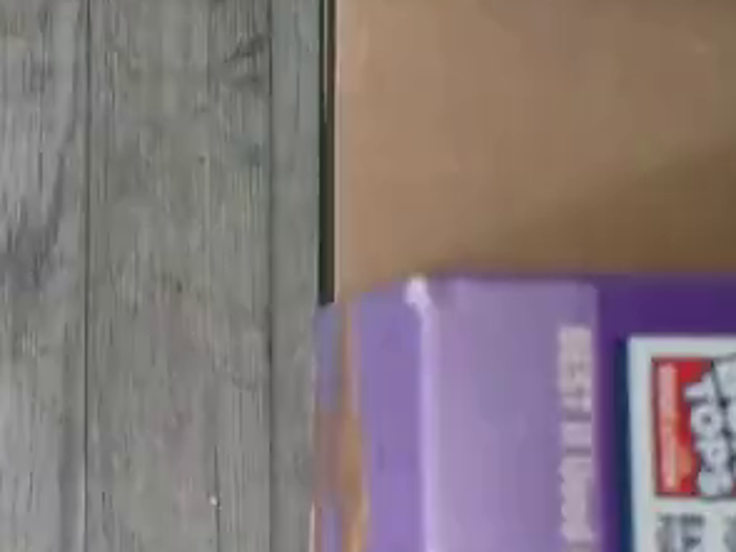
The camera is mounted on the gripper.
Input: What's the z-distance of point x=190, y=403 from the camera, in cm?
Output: About 37.9 centimeters from the camera.
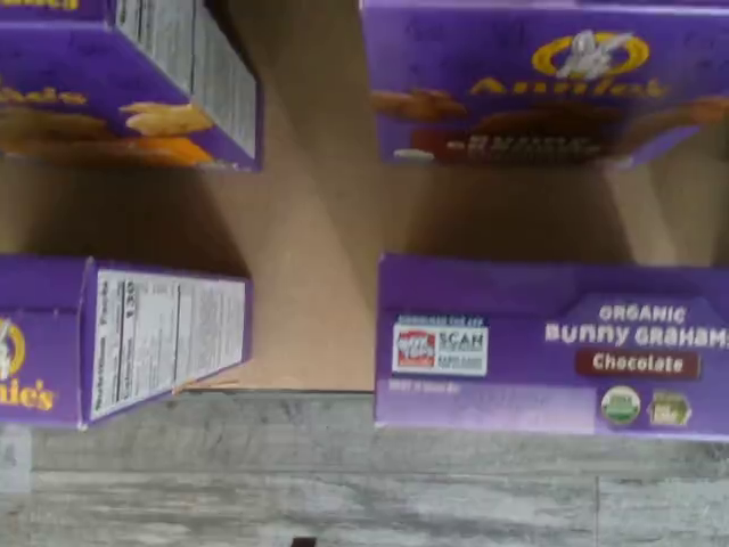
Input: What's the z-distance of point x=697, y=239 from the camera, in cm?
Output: About 37.5 centimeters from the camera.
